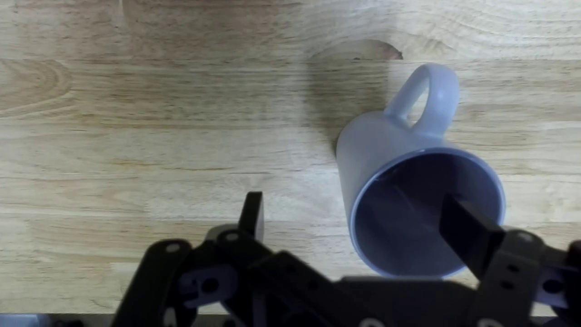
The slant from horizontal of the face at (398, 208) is 88°.
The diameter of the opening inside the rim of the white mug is 78 millimetres.
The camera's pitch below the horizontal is 69°.
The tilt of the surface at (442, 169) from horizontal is 87°.
